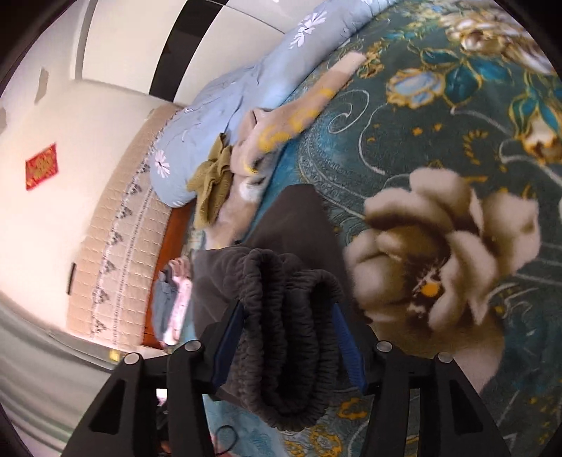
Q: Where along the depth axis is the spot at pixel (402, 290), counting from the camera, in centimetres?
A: About 12.6cm
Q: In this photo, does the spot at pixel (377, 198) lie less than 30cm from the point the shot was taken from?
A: Yes
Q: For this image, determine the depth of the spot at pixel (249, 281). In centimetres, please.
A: About 11.8cm
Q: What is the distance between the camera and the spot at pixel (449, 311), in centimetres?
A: About 9.4cm
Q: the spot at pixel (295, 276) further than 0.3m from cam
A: No
